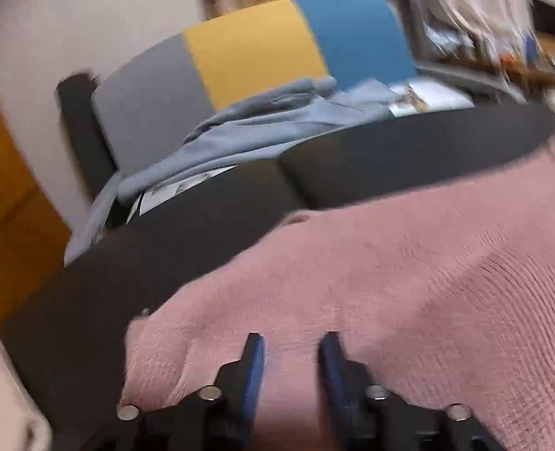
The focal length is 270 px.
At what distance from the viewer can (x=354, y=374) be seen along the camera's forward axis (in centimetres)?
8.6

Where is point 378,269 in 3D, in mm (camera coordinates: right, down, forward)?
(56, 23, 142)

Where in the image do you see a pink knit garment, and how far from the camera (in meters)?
(431, 286), 0.121 meters

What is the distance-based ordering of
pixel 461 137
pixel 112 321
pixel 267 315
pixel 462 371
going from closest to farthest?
pixel 462 371
pixel 267 315
pixel 112 321
pixel 461 137

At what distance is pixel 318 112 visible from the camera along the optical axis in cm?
60.5

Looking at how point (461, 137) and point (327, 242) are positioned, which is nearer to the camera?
point (327, 242)

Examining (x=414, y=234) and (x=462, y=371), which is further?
(x=414, y=234)

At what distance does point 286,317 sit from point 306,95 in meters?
0.687

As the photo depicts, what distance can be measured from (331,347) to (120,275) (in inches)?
8.62

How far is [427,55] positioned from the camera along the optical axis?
0.770m

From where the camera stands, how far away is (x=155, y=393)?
0.352ft

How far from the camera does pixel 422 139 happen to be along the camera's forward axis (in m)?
0.238

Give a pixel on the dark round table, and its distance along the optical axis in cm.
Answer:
[386, 162], 22.2 cm

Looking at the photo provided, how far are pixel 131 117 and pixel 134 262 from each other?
735 mm

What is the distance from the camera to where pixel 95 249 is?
1.028 feet

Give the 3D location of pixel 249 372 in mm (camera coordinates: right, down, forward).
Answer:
(-11, 55, 93)

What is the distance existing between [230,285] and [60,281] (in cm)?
32.3

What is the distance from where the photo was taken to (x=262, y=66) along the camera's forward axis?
75.6 cm

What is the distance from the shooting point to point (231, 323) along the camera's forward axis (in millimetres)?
138
